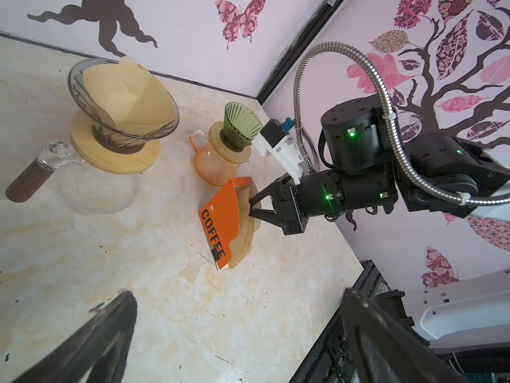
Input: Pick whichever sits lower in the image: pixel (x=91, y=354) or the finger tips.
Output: In the image, pixel (x=91, y=354) appears lower than the finger tips.
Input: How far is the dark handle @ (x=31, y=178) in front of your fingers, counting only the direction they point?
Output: About 154 millimeters.
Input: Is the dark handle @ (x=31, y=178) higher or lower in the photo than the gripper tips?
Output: The dark handle @ (x=31, y=178) is higher in the photo.
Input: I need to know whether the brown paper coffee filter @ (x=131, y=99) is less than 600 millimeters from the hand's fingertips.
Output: yes
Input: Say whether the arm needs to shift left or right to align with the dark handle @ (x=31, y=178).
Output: The answer is left.
